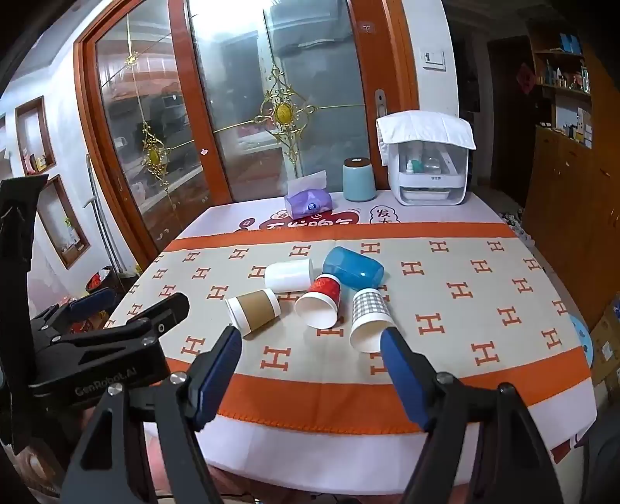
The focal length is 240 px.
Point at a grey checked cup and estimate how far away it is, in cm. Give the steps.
Pixel: (368, 315)
Edges: (351, 319), (394, 322)
Size in pixels = √((394 − 351)² + (322 − 319)²) = 43 px
Actual size ≈ 6.1 cm
Depth = focal length × actual size ÷ size in pixels = 240 × 6.1 ÷ 43 = 34.0 cm
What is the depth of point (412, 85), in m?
0.57
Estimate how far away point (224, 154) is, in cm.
85.9
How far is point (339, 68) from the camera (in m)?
0.61
